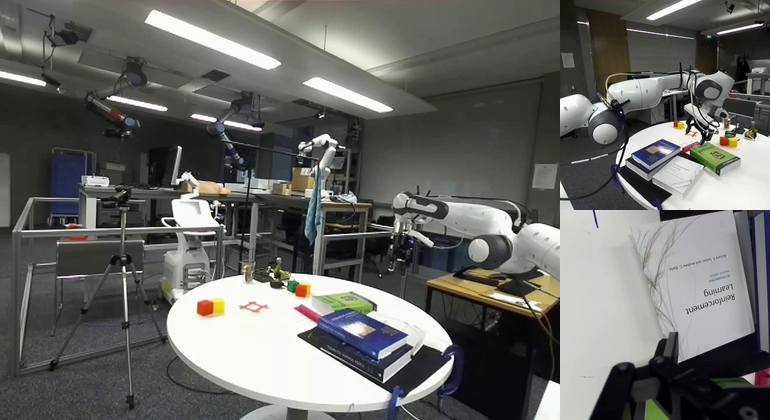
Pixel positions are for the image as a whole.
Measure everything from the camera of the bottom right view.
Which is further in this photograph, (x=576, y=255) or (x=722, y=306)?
(x=722, y=306)

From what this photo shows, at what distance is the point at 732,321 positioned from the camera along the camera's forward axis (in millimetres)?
369

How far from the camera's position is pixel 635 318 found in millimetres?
367

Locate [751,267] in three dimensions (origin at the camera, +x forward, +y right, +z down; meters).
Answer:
(0.359, 0.164, -0.091)

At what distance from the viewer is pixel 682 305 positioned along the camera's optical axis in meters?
0.343

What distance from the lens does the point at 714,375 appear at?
1.382 feet

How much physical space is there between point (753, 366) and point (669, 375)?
0.407 metres

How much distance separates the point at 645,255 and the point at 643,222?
68 millimetres

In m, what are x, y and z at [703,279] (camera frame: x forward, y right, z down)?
(0.345, 0.068, -0.062)

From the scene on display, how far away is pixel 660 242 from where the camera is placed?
1.060ft

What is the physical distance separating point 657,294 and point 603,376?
173 millimetres

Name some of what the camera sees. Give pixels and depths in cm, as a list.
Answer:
- white book (689,285): 34.1 cm

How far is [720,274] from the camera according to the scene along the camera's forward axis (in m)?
0.351

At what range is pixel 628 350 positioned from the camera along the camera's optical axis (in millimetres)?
372

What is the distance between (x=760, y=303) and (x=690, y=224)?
0.190m

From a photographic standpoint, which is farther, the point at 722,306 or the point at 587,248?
the point at 722,306

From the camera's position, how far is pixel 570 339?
0.347 metres
